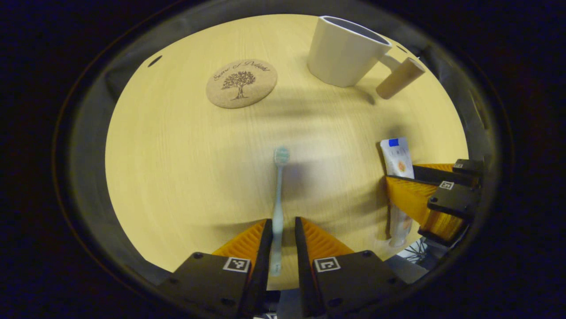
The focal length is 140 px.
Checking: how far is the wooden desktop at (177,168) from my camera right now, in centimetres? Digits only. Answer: 13.0
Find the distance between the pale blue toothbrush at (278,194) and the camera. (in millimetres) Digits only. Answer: 130
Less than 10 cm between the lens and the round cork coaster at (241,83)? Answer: No.
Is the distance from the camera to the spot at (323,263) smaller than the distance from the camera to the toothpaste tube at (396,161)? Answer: Yes.
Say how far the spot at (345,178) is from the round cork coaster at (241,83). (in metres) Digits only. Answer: 0.167
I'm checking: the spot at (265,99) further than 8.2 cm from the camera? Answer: Yes.
